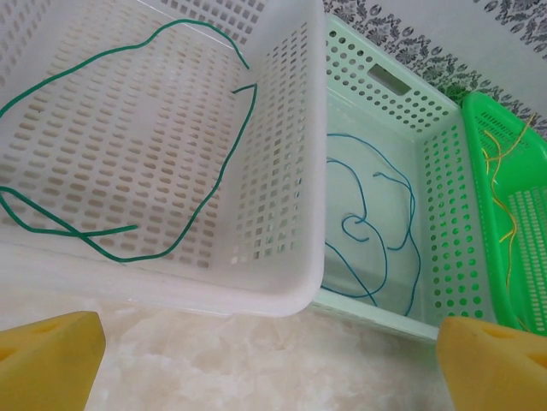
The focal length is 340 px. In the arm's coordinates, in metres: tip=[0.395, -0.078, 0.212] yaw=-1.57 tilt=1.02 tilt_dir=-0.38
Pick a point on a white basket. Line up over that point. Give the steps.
White basket: at (282, 171)
Where the gripper would land: (131, 355)
Offset right in the image: about 0.082 m
Offset up in the image: about 0.142 m
Image right, in the arm's axes = (cos(yaw), sin(yaw)) = (cos(-1.57), sin(-1.57)) = (0.001, -1.000)
Image up, in the arm's axes = (-sin(yaw), cos(yaw)) = (1.000, 0.001)
Move = offset right * image right + offset up * image up = 0.082 * (0.001, -1.000) + 0.142 * (1.000, 0.001) = (0.142, -0.082) m
Target = tip + move = (0.395, -0.078) + (0.142, -0.082) = (0.537, -0.160) m
Distance to move = sqrt(0.142^2 + (-0.082)^2) = 0.164 m
Lined up before the move (within 0.02 m)? 0.164 >= 0.02, so no
